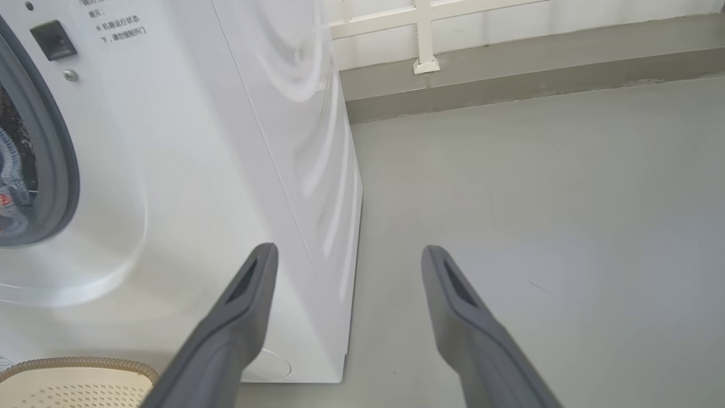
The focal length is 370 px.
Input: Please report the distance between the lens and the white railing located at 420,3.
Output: 89 centimeters
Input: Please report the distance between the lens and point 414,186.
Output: 76 centimeters
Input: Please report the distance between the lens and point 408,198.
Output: 74 centimeters
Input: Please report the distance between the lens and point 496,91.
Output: 93 centimeters
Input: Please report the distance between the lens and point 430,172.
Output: 79 centimeters
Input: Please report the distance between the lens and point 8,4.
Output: 20 centimeters
